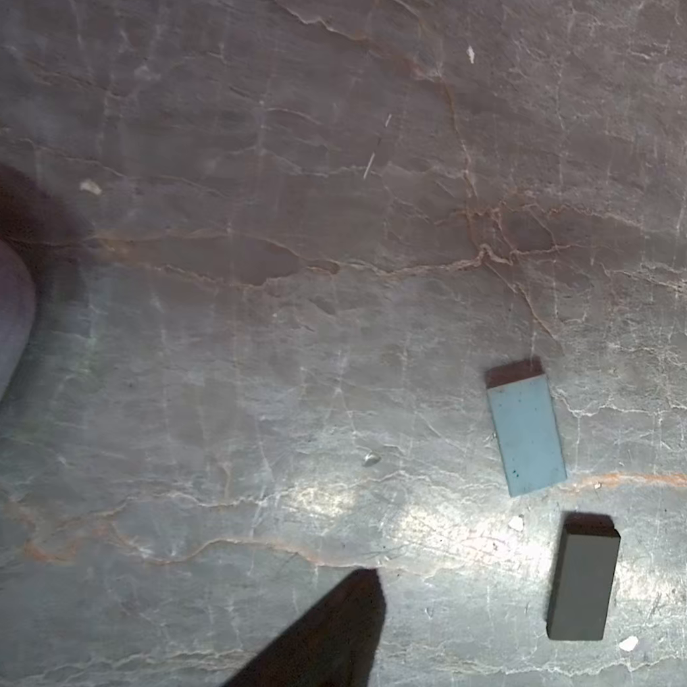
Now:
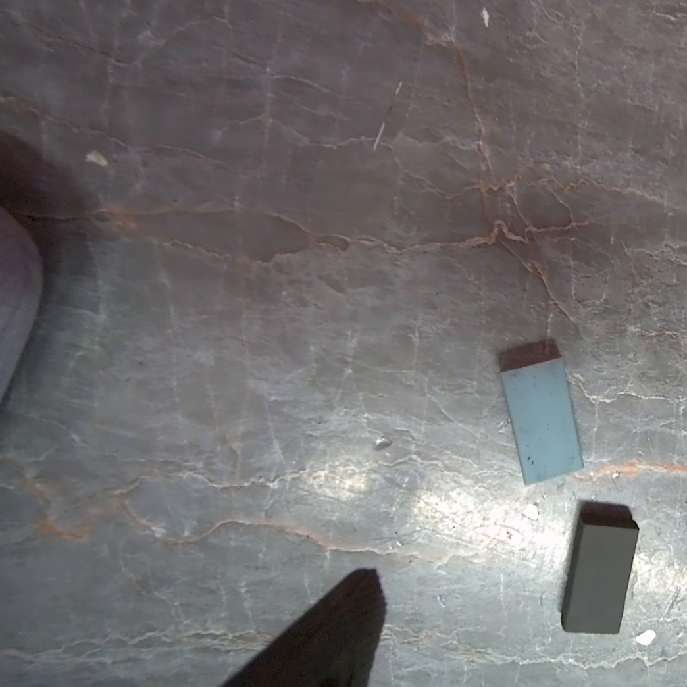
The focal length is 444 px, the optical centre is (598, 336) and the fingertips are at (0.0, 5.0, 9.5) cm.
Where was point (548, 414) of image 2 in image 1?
[533, 428]
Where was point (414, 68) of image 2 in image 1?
[403, 101]
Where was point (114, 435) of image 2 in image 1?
[102, 457]
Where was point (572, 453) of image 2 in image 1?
[555, 466]
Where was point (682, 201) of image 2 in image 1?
[657, 225]
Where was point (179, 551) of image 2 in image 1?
[166, 571]
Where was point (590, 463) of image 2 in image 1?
[573, 475]
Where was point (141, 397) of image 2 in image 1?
[130, 419]
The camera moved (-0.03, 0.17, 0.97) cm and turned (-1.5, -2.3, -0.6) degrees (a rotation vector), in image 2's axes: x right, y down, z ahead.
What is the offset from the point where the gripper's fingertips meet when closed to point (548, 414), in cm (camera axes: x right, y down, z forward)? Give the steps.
Match in image 1: (533, 428)
Lens distortion: small
Without the rotation = (533, 428) rotated by (1.5, 2.3, 0.6) degrees = (551, 415)
Disparity in x = 551 - 548 = 3 px, too small to triangulate
Estimated depth ≈ 17.3 cm
Right of the camera ≈ -1.9 cm
Down from the camera ≈ 2.8 cm
Offset = (right, down, depth) - fingertips = (-1.9, 2.8, 17.3) - (0.0, 5.0, 9.5) = (-1.9, -2.2, 7.8) cm
Between the fingers? no
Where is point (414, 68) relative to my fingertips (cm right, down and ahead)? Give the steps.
Match in image 1: (403, 101)
Lens distortion: small
Without the rotation = (403, 101) rotated by (1.5, 2.3, 0.6) degrees = (424, 88)
Disparity in y = 88 - 68 = 20 px
Pixels from centre = 88 - 336 = -248 px
Depth = (focal length * move down - pixels from centre * move ahead) / disparity = (444 * 0.17 - (-248) * 0.97) / 20 = (75.48 - (-240.56)) / 20 = 316.04 / 20 = 15.8 cm
Right of the camera ≈ -6.5 cm
Down from the camera ≈ -9.0 cm
Offset = (right, down, depth) - fingertips = (-6.5, -9.0, 15.8) - (0.0, 5.0, 9.5) = (-6.5, -14.0, 6.3) cm
Between the fingers? no
